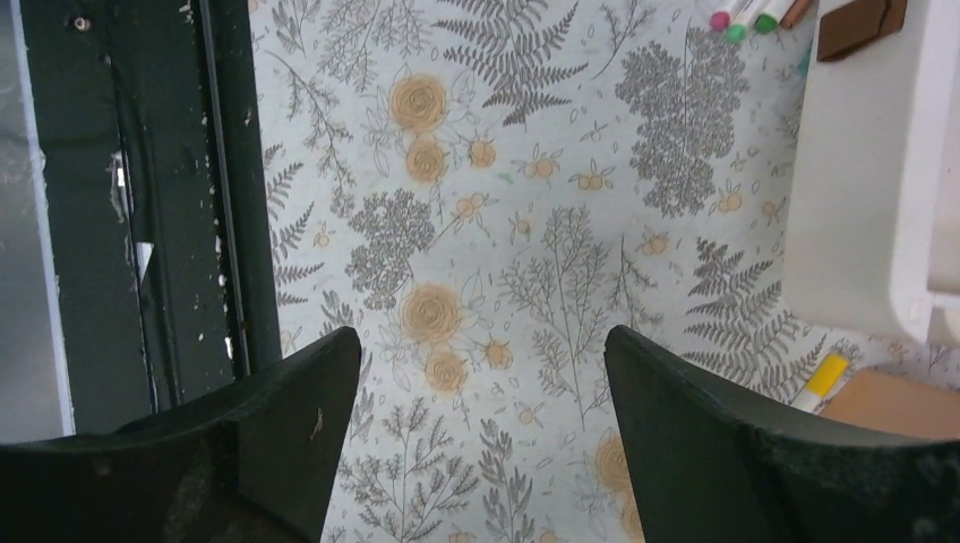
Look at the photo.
Query: Estimate how much forward motion is left before the fingertips draw level with the yellow-capped marker seen at (834, 364). A rough figure will do. Answer in a sentence.
Result: Moving straight along its axis, the tool tip reaches the level of the yellow-capped marker seen at (834, 364) after 83 millimeters.
Query: How far is the yellow-capped marker seen at (834, 364) displaced sideways from the gripper fingers? A rough figure will do. Answer in a sentence.
Result: The lateral shift required before the jaws line up with the yellow-capped marker seen at (834, 364) is 237 millimeters to the right.
